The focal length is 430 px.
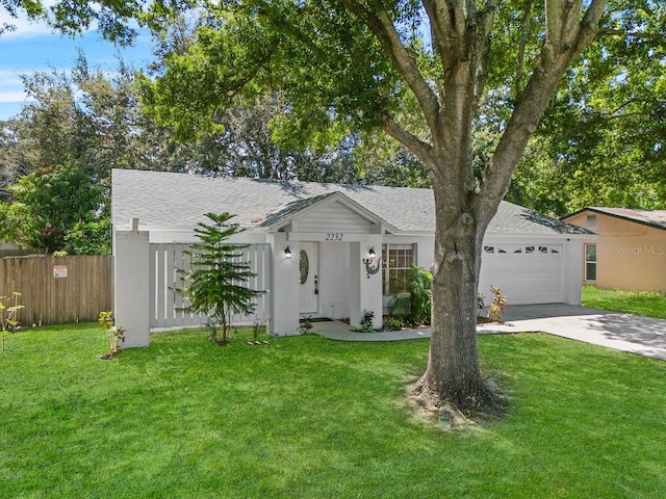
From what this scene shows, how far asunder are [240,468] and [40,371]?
4764 millimetres

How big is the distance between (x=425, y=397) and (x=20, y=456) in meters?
4.53

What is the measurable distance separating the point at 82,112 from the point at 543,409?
26678 mm

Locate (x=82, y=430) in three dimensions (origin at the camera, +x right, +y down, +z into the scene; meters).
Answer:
(-2.78, 2.01, 4.80)

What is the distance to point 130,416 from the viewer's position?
205 inches

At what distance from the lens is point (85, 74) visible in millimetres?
24219

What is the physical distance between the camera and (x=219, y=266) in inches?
344

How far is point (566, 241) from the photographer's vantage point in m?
15.1

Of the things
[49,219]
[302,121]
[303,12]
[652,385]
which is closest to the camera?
[652,385]

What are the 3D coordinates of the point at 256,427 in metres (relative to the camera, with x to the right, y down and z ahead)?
(-0.87, 2.02, 4.90)

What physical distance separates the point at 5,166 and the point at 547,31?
34.7 metres

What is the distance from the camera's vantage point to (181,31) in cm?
2353

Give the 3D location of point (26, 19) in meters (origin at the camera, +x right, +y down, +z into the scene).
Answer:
(-4.96, -3.73, 7.01)

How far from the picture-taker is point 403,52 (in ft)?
19.9

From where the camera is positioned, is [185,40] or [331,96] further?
[185,40]

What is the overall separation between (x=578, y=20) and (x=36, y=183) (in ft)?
60.7

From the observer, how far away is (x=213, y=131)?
10594 millimetres

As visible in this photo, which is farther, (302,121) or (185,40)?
(185,40)

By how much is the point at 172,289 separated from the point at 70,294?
13.6ft

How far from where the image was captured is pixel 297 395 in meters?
5.94

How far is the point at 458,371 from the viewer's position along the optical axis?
568 cm

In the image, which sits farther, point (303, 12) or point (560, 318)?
point (560, 318)

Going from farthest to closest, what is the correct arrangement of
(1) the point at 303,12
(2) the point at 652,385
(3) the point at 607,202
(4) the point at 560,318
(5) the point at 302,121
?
(3) the point at 607,202, (4) the point at 560,318, (5) the point at 302,121, (1) the point at 303,12, (2) the point at 652,385
